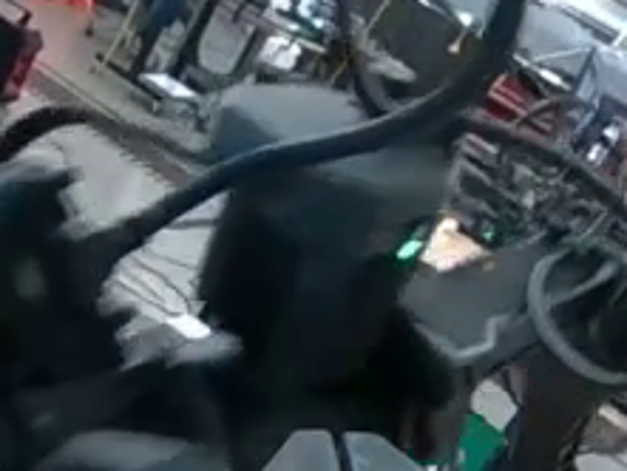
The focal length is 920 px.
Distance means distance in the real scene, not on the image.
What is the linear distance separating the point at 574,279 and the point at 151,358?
27.3cm

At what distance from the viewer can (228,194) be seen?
0.244m

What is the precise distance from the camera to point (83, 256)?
21.5 cm

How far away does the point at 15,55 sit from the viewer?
416.1 cm

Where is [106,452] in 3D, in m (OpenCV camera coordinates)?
(-0.038, 0.039, 0.162)

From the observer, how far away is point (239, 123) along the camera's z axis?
243mm

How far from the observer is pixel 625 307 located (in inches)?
18.56

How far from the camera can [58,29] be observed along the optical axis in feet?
16.942

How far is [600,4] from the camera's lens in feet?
16.365

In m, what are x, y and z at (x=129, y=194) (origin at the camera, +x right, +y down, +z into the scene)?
(-0.858, -0.184, 4.239)

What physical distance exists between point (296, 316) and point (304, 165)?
40 mm

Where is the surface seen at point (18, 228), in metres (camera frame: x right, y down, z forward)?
(-0.067, -0.001, 0.205)

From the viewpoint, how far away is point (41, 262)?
208 millimetres

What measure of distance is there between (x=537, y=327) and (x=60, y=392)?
254mm

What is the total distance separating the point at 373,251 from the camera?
0.781 ft
